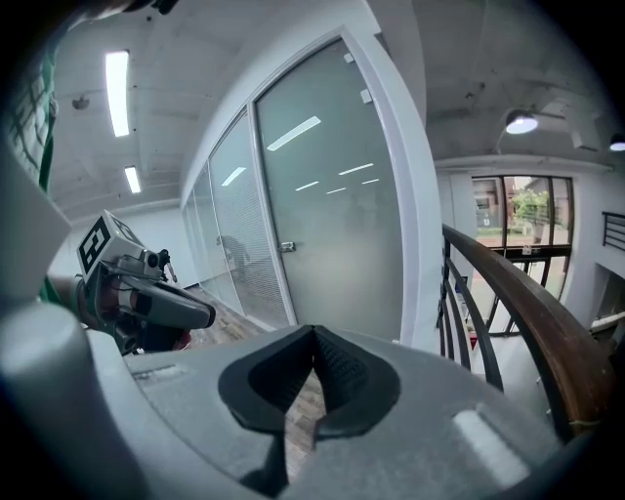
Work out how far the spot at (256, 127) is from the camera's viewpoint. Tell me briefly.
Measured from the camera, the spot at (256, 127) is 96.3 centimetres away.
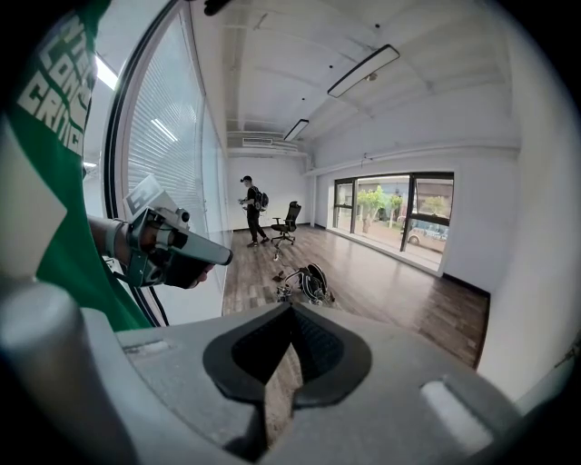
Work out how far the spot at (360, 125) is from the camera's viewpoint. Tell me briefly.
Measured from the camera, the spot at (360, 125) is 275.4 centimetres away.
